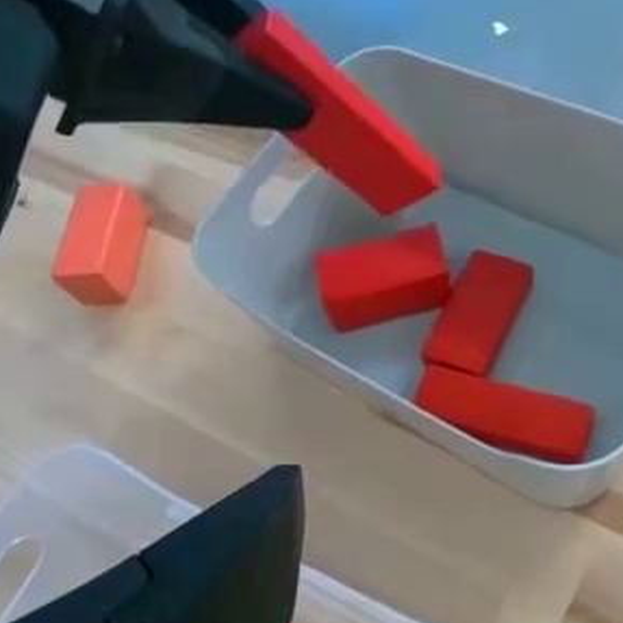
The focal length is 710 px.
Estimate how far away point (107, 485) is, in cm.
28.3
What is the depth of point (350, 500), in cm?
32.1
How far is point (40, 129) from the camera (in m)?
0.480
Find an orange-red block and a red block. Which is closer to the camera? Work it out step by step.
Orange-red block: pixel (105, 229), depth ≈ 38.6 cm
Red block: pixel (350, 140), depth ≈ 25.4 cm
Compare the depths: 25.4 < 38.6
Answer: red block
